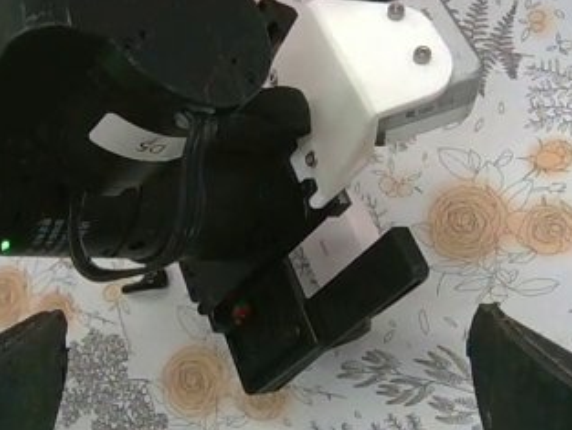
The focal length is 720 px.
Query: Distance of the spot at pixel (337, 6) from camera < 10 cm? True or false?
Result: false
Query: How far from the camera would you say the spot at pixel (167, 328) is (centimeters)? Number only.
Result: 41.3
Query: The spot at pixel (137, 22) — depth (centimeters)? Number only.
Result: 16.5
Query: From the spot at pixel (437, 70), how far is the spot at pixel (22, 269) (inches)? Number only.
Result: 12.8
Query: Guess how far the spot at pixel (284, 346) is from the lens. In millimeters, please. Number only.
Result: 288
